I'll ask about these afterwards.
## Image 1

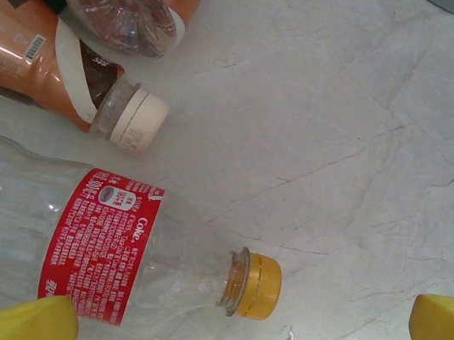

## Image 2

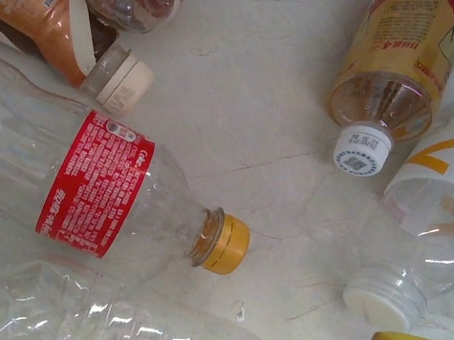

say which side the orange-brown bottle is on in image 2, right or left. right
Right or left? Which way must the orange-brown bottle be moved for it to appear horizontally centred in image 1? right
